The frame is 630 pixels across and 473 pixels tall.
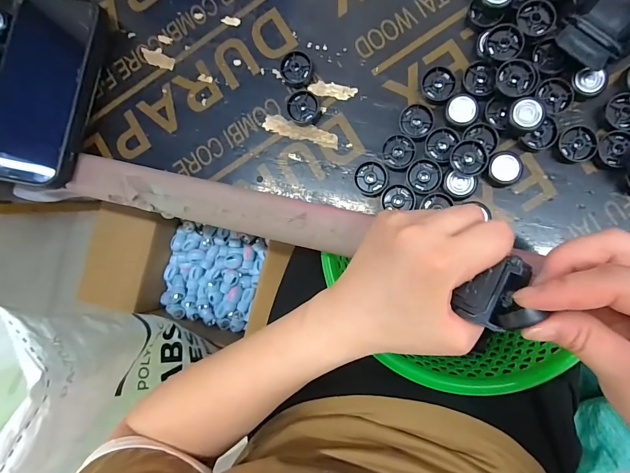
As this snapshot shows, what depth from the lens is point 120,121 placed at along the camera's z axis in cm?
30.1

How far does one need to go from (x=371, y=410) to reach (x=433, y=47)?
11.67 inches

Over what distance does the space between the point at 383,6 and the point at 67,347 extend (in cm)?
51.9

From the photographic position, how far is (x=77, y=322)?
1.702 ft

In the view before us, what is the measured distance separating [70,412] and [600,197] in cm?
61.0

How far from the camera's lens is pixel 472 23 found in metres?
0.243

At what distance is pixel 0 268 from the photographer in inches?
43.31

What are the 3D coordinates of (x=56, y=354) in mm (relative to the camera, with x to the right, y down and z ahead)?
(-305, 141, 452)

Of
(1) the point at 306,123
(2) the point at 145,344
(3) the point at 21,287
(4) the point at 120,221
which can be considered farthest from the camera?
(3) the point at 21,287

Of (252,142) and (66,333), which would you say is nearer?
(252,142)

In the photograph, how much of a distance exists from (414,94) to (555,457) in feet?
1.165

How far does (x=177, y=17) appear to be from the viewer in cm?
29.3

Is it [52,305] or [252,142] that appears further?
[52,305]

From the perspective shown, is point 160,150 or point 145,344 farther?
point 145,344

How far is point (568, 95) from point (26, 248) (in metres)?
1.353

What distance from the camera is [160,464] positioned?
10.18 inches

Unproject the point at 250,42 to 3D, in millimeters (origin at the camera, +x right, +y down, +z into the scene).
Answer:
(-48, -151, 281)

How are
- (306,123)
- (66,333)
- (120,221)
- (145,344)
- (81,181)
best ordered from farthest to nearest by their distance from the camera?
(120,221) > (145,344) > (66,333) > (81,181) > (306,123)

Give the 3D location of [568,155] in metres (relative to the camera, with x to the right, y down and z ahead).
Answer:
(0.173, -0.055, 0.226)

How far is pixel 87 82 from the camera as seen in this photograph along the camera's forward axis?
0.290 metres

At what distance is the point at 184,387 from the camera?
29.7 cm

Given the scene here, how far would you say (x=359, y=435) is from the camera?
0.298m

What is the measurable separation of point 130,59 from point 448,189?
27.2 cm
